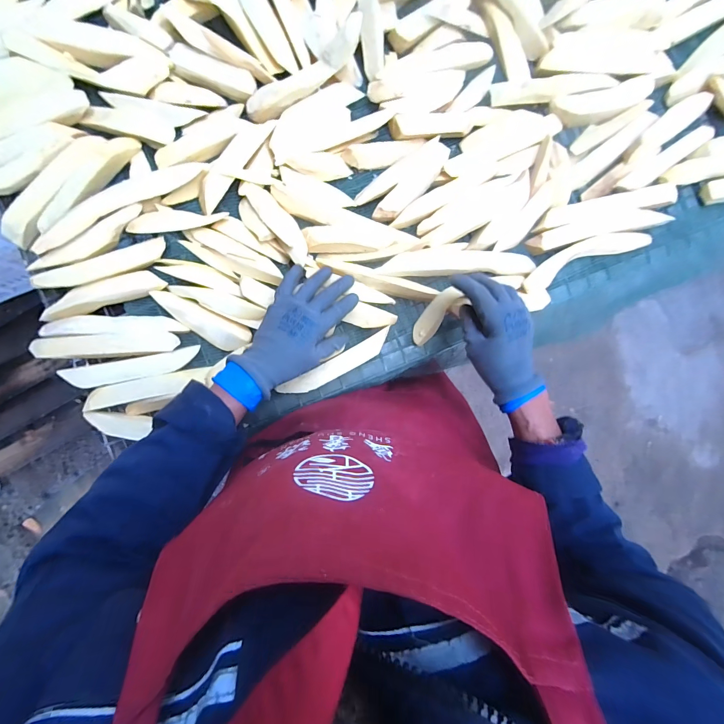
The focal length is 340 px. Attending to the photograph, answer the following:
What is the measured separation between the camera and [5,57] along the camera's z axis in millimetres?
427

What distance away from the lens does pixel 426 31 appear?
0.478m

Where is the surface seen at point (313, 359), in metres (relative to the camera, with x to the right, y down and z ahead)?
(-0.061, -0.003, 0.431)

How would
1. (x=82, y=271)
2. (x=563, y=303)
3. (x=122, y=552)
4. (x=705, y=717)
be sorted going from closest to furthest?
(x=705, y=717), (x=122, y=552), (x=82, y=271), (x=563, y=303)

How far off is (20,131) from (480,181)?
0.617 meters

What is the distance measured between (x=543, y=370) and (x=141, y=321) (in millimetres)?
1426

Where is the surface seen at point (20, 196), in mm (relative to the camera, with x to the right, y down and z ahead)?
(-447, -216, 442)

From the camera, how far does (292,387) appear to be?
1.575 ft

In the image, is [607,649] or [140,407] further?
[140,407]

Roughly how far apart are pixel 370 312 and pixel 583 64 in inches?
18.44

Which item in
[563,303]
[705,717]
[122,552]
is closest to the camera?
[705,717]

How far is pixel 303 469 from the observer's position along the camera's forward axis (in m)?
0.220

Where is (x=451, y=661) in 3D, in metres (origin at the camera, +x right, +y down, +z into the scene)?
(0.042, 0.139, 0.157)

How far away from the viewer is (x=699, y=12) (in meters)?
0.490

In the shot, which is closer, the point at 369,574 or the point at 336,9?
the point at 369,574

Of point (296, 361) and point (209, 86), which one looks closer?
point (296, 361)

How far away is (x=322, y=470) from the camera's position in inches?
8.68

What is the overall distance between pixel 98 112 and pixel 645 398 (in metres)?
1.881

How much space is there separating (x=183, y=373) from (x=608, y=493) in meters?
1.653

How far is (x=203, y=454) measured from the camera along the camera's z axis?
1.117 ft

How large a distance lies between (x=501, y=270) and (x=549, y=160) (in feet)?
0.573

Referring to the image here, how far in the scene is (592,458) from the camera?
144.1 cm

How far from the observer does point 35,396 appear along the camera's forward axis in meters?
1.228
